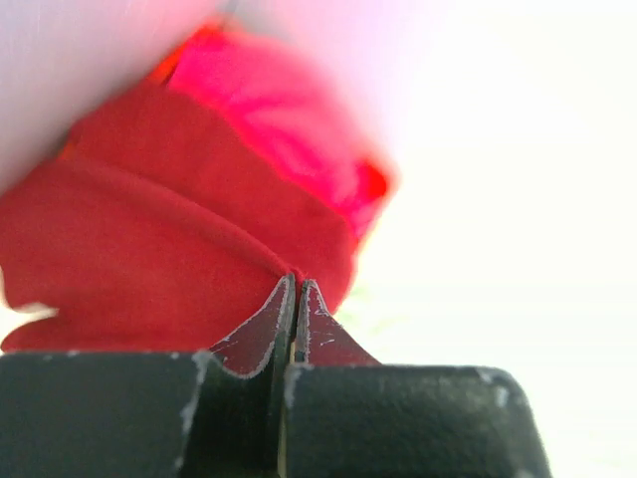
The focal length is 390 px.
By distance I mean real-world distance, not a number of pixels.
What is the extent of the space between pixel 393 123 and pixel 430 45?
0.353 feet

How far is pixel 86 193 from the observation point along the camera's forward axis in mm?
325

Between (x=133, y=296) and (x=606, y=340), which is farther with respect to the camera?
(x=606, y=340)

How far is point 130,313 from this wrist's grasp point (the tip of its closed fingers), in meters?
0.205

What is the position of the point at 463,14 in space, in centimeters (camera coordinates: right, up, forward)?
(12.3, 19.1, 32.5)

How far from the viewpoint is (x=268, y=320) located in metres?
0.100

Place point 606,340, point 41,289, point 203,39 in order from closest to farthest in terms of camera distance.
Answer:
point 41,289
point 203,39
point 606,340

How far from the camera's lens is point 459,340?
59.3 cm

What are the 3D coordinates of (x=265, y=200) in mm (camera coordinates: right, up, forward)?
(-52, 41, 388)

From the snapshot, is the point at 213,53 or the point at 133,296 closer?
the point at 133,296

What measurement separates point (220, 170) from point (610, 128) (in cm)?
34.9

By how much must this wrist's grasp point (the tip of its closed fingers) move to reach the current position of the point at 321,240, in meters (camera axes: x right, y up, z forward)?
(0.011, 0.019, 0.252)

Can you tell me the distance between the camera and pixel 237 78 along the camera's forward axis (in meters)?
0.403

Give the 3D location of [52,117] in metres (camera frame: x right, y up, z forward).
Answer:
(-0.213, 0.100, 0.310)

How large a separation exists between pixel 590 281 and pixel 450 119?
10.88 inches

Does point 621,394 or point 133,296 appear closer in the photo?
point 133,296

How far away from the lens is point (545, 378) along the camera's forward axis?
655 millimetres

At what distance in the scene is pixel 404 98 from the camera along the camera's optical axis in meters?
0.421

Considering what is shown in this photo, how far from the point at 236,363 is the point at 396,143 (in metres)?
0.446

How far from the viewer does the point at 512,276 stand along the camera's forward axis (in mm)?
553

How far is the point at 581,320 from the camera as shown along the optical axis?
0.545 meters

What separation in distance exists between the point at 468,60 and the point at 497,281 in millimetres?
344

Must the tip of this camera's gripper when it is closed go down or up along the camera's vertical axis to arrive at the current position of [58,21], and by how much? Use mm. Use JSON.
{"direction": "up", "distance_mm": 156}

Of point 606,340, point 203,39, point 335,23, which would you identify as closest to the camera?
point 335,23

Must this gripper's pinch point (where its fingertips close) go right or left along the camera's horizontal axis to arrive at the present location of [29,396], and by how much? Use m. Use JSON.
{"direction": "left", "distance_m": 0.018}

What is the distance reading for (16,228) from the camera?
12.02 inches

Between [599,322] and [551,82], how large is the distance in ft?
1.209
